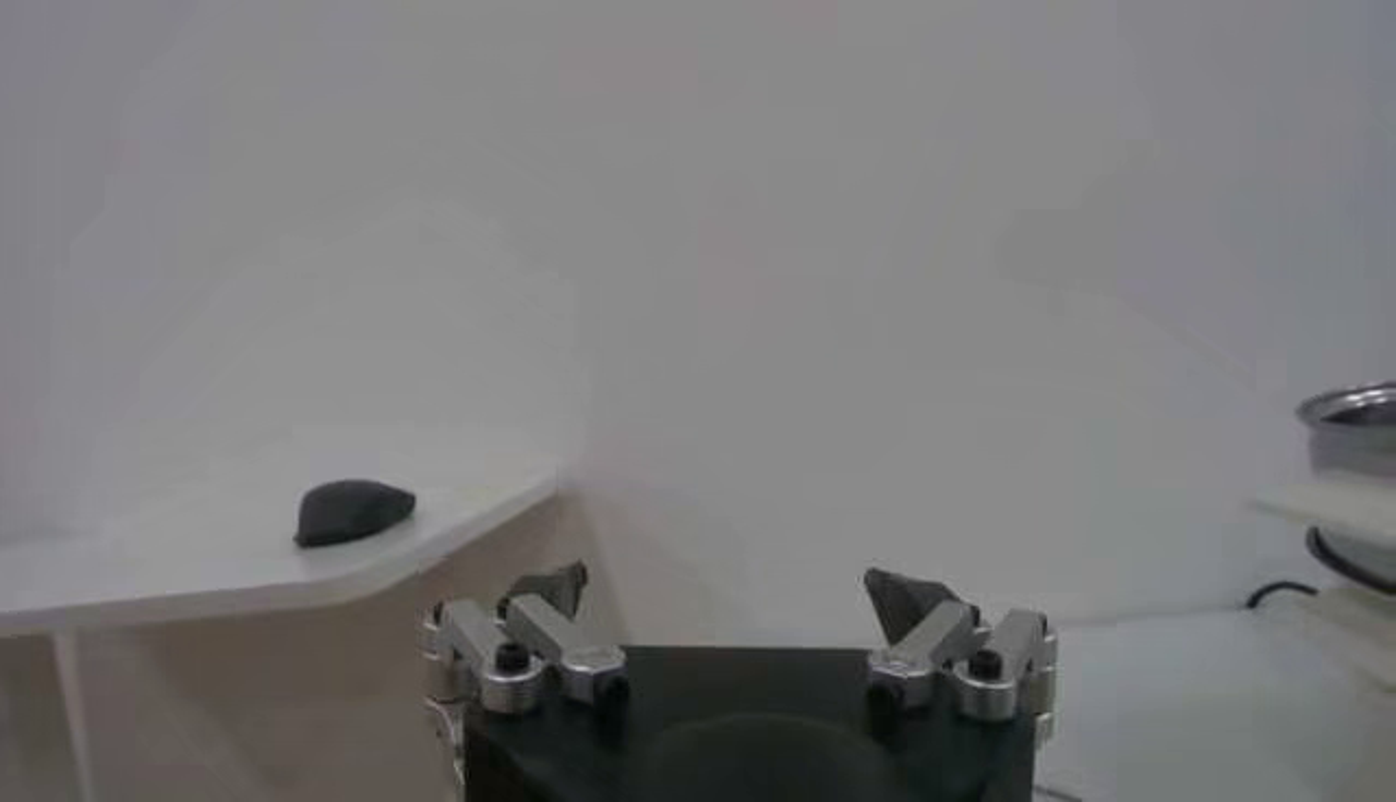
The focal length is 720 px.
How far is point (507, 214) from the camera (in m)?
0.699
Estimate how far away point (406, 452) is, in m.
0.745
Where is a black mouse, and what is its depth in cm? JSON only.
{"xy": [352, 508], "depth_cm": 51.9}
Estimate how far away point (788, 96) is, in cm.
65.3
